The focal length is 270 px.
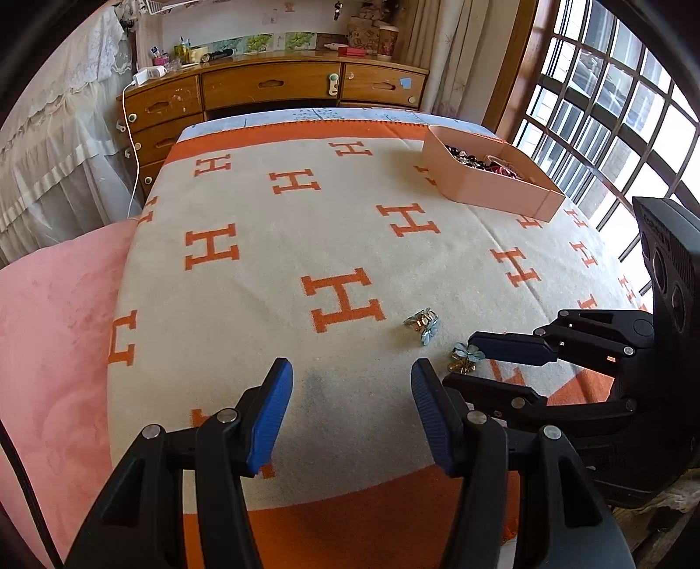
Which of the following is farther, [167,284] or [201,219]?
[201,219]

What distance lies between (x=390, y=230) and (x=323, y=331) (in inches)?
4.37

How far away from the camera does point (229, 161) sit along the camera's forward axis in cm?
27.0

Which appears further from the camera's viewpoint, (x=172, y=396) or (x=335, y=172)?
(x=335, y=172)

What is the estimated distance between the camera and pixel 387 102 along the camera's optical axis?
0.837 meters

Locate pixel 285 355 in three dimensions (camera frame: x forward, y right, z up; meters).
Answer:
(0.153, -0.037, -0.034)

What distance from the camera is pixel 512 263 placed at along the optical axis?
0.223m

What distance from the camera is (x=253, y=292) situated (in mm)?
174

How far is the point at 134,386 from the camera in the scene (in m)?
0.124

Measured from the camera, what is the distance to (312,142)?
1.020ft

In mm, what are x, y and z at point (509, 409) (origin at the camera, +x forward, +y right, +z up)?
(103, 76, -53)

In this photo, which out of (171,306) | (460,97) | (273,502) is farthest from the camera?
(460,97)

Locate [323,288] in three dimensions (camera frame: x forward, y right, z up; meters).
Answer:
(0.182, -0.017, 0.006)

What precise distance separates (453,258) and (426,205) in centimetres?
7.3

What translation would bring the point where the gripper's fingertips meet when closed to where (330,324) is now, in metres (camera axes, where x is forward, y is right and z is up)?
(0.037, -0.011, 0.018)

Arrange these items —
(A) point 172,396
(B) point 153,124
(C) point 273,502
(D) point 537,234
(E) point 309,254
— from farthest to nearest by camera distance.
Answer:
(B) point 153,124, (D) point 537,234, (E) point 309,254, (A) point 172,396, (C) point 273,502

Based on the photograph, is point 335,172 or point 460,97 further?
point 460,97

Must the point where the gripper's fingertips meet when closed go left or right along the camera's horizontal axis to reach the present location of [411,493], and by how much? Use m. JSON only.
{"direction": "right", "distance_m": 0.034}

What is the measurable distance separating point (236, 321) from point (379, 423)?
0.348ft

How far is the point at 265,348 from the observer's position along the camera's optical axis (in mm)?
154

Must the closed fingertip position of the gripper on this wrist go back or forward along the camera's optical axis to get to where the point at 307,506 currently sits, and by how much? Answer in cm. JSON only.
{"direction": "back", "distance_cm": 2.4}

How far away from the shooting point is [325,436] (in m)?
0.130

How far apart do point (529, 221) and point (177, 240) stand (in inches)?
15.16

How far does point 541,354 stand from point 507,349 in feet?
0.075

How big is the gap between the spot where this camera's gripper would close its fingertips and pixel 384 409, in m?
0.036

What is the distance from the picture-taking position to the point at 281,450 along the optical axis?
122mm

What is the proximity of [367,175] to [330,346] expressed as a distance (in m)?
0.200
